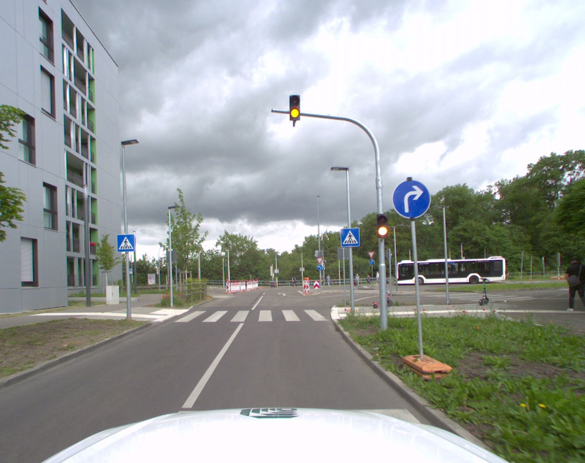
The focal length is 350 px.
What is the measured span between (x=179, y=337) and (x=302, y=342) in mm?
3265

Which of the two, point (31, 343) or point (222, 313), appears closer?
point (31, 343)

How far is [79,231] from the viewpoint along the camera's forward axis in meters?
31.3

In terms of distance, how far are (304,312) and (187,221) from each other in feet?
36.6

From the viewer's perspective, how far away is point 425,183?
5309 millimetres

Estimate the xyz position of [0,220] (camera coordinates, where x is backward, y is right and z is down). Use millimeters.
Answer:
(-6732, -5991, -236)

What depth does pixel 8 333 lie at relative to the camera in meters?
7.86

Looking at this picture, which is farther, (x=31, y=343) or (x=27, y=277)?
(x=27, y=277)

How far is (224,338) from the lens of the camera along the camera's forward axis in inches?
337

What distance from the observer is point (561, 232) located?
15070mm

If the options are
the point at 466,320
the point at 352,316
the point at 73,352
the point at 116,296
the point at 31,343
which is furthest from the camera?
the point at 116,296

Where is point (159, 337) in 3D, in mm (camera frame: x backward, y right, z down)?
(-8553, -3494, 2727)

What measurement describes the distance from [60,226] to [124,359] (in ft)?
46.8

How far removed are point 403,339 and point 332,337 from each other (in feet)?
7.43

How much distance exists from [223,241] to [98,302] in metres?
49.1

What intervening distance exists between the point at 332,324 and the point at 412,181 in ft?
21.2

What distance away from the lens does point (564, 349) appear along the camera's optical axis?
558cm

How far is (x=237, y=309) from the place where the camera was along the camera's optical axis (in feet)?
54.1

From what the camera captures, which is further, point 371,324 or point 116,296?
point 116,296

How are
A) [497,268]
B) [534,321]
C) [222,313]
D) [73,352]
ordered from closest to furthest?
[73,352] → [534,321] → [222,313] → [497,268]

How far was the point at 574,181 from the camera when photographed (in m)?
14.1

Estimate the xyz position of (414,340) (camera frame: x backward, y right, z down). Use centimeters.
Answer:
(-674, 234, 210)

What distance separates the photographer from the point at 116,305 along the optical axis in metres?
17.1
